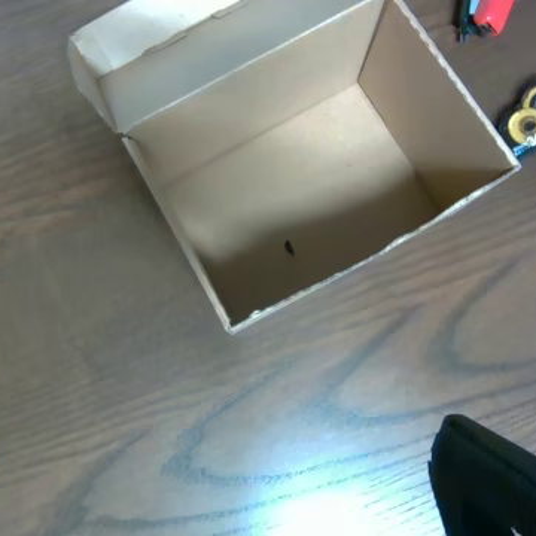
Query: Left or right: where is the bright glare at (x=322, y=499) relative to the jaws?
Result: Right
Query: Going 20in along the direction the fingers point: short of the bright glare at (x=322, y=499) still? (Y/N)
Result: N
